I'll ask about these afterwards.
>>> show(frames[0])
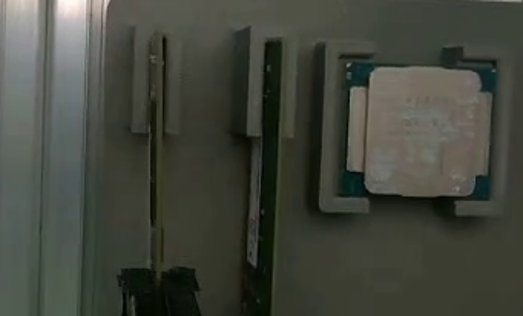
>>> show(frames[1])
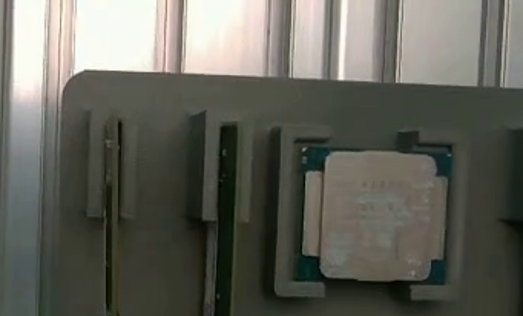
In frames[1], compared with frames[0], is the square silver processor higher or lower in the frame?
lower

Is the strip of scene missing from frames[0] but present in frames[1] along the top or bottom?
top

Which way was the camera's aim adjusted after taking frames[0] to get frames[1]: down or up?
up

